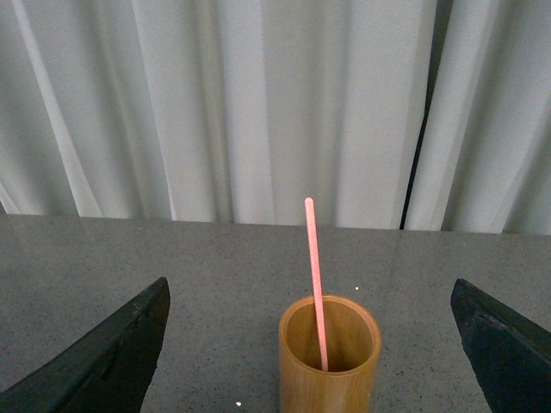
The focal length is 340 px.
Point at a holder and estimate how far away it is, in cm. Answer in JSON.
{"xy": [330, 379], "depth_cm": 24.4}
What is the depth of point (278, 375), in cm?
38.5
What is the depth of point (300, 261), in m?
0.564
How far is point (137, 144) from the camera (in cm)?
64.6
